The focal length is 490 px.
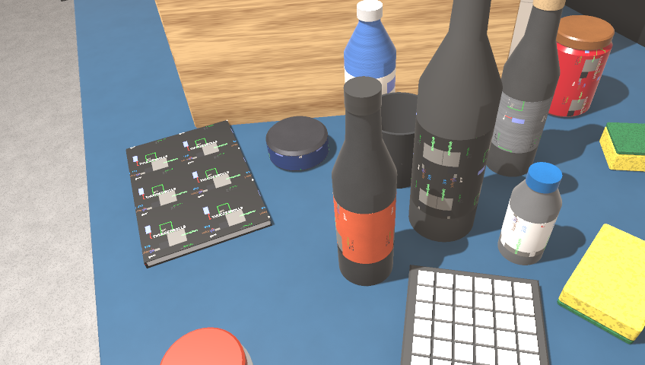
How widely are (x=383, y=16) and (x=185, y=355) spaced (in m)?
0.47

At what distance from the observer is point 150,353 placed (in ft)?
1.58

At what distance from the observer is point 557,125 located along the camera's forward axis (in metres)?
0.69

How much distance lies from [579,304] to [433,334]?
0.14 metres

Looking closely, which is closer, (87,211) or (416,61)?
(416,61)

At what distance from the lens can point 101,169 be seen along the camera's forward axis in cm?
69.1

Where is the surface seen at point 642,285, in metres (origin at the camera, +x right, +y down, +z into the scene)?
(0.307, 0.099, 0.468)

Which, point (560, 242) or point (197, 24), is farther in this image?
point (197, 24)

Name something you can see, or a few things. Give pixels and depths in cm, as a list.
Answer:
- can (297,143): 64.7 cm
- bottle (527,92): 53.5 cm
- book (192,193): 62.7 cm
- jar (579,62): 63.3 cm

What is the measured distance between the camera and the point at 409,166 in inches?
23.21

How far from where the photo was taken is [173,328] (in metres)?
0.50

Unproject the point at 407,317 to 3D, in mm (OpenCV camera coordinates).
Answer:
(83, 132, 476)

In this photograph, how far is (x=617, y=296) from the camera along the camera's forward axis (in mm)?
461

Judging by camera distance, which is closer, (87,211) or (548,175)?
(548,175)

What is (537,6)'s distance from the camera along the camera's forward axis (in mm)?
490

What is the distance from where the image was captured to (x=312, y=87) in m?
0.70

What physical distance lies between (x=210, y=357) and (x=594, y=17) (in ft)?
2.10

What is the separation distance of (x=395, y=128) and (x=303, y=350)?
30.4 centimetres
